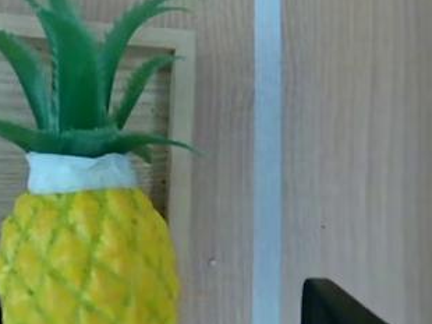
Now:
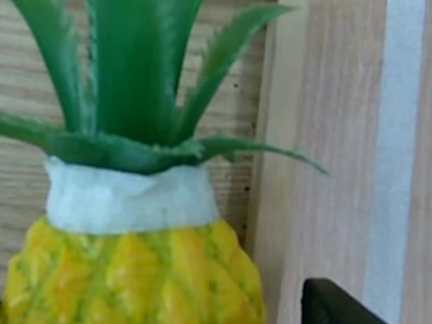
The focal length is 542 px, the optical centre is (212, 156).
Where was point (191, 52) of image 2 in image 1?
[117, 88]
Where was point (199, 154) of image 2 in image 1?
[125, 144]
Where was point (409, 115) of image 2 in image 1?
[275, 126]
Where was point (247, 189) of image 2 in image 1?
[163, 182]
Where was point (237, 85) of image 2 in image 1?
[153, 110]
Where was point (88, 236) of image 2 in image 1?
[56, 194]
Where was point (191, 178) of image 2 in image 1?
[119, 160]
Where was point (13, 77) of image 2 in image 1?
out of view
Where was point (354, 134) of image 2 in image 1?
[238, 142]
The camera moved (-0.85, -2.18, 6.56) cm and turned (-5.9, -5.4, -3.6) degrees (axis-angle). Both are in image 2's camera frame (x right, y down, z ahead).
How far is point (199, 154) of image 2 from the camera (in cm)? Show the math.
Same point in image 1: (125, 144)
Lens distortion: small
Without the rotation = (125, 144) rotated by (5.9, 5.4, 3.6) degrees = (179, 84)
Disparity in y = 84 - 154 = -70 px
Pixels from centre = 84 - 156 = -72 px
Depth = (focal length · move down - pixels from centre · move ahead) / disparity = (542 · (-2.18) - (-72) · 6.56) / (-70) = (-1181.56 - (-472.32)) / (-70) = -709.24 / (-70) = 10.1 cm
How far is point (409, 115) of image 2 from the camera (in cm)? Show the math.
Same point in image 1: (275, 126)
Lens distortion: small
Without the rotation = (275, 126) rotated by (5.9, 5.4, 3.6) degrees = (332, 74)
Disparity in x = 332 - 409 = -77 px
Pixels from centre = 332 - 212 = 120 px
Depth = (focal length · move right - pixels from centre · move ahead) / disparity = (542 · (-0.85) - 120 · 6.56) / (-77) = (-460.7 - 787.2) / (-77) = -1247.9 / (-77) = 16.2 cm
